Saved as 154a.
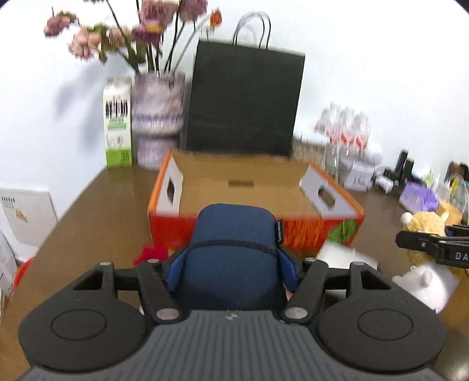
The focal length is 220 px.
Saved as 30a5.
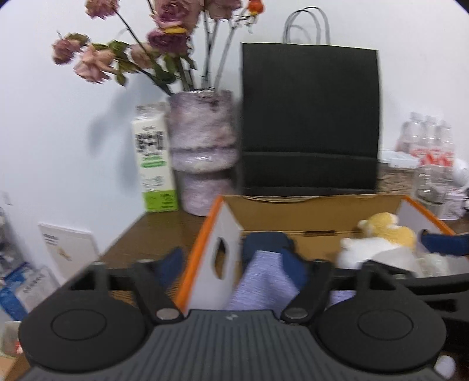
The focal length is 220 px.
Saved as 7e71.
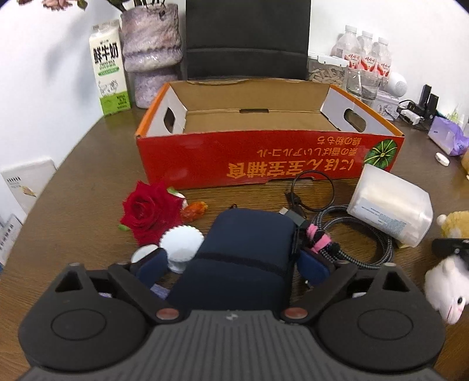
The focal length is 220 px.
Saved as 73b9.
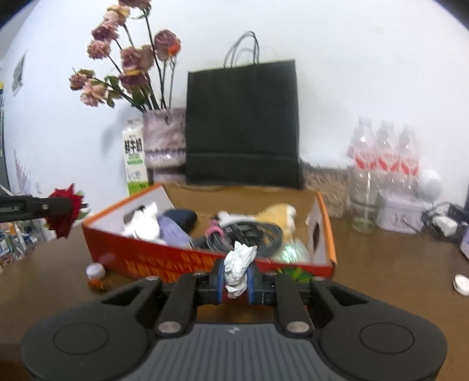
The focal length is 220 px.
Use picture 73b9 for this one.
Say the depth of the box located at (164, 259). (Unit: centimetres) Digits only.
22.1
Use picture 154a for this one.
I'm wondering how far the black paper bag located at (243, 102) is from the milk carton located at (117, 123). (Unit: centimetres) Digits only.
31.3
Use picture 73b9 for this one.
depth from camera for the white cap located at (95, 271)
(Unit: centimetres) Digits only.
25.5
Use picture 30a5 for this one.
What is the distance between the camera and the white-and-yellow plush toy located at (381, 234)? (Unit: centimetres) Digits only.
23.7
